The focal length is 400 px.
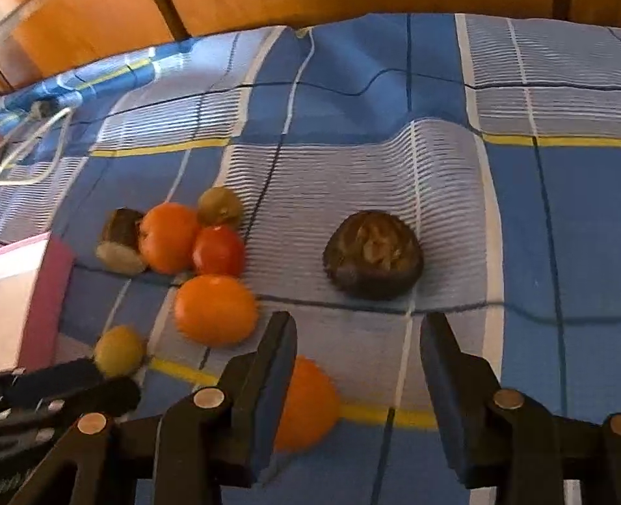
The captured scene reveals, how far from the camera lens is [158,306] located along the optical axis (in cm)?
21.5

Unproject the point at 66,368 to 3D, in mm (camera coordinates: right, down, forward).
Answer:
(-128, 62, 174)

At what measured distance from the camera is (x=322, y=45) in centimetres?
29.1

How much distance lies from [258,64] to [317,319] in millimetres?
203

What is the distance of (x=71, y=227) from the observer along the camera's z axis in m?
0.280

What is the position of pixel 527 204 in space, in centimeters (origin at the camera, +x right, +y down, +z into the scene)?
(10.7, -2.3, 17.7)

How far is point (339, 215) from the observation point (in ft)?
0.687

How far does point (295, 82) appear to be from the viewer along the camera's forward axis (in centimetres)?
26.3

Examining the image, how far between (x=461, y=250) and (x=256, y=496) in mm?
137

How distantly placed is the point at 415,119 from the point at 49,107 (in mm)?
544

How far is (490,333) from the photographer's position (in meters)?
0.138

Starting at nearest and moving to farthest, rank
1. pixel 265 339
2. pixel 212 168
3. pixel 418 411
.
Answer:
pixel 265 339 → pixel 418 411 → pixel 212 168

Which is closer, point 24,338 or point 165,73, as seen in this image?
point 24,338

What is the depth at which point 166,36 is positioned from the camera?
37.5 centimetres

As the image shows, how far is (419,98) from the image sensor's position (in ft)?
0.688

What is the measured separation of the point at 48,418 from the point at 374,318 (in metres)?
0.144

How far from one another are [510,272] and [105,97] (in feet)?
1.456

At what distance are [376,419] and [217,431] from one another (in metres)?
0.092

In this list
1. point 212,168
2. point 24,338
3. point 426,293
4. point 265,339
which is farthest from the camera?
point 212,168

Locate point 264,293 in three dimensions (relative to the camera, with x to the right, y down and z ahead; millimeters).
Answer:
(-23, 21, 199)

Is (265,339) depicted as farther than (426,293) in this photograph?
No

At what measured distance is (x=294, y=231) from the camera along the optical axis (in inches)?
8.38
